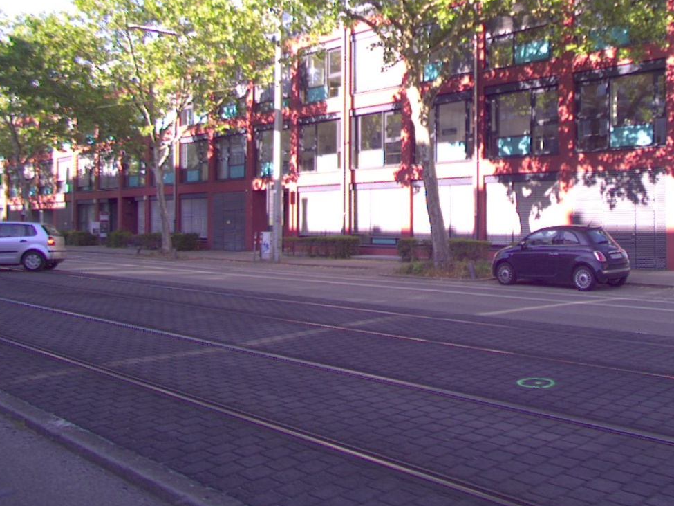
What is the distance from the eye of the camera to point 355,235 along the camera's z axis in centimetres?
3030

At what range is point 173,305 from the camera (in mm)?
12483

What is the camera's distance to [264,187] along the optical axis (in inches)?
1383

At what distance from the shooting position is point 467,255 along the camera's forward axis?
23.0 m

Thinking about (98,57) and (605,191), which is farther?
(98,57)

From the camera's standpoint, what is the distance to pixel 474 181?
24.8m

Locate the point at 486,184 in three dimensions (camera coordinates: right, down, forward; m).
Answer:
(5.42, -2.40, 24.56)

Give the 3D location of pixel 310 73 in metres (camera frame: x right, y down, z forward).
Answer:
(-1.21, -8.28, 32.95)

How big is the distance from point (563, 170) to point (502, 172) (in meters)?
2.53

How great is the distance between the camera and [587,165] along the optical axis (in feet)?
69.7

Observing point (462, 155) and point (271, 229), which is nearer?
point (462, 155)

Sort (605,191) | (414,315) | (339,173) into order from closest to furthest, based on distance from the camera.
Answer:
1. (414,315)
2. (605,191)
3. (339,173)

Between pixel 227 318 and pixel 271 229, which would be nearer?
pixel 227 318

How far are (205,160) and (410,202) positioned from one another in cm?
1930

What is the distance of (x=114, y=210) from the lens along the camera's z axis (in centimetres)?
4983

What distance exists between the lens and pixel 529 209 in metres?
23.1

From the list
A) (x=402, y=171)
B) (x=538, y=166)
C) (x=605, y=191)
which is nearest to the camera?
(x=605, y=191)

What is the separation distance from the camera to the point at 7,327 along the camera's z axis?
33.8 feet

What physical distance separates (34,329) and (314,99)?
24.0 metres

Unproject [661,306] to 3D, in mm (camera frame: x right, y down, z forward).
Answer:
(5975, 996, 12107)

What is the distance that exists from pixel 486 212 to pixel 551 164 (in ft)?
10.9

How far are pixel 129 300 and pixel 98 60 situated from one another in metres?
20.3

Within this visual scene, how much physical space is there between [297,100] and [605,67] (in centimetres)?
1624
